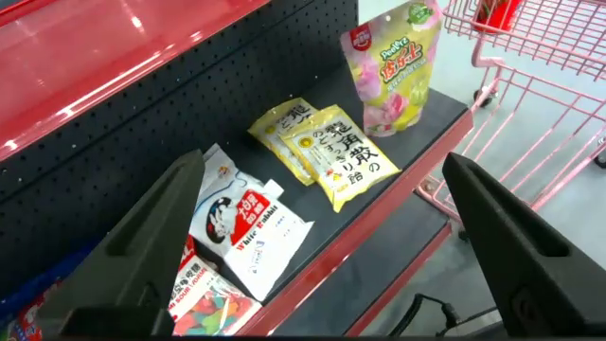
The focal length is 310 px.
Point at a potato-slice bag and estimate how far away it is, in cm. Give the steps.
Location: (346, 164)
Opposite edges: (311, 174), (364, 135)
Apparent size = √((364 − 311)² + (174 − 135)²) = 66 px
Actual size ≈ 12.1 cm
Depth = focal length × actual size ÷ apparent size = 310 × 12.1 ÷ 66 = 56.8 cm
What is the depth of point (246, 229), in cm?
47.7
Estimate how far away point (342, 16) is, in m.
0.641
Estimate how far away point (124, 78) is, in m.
0.132
